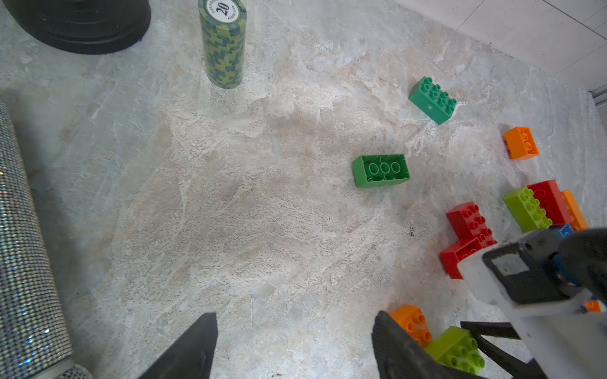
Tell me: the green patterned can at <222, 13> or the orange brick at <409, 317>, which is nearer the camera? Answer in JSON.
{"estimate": "green patterned can"}
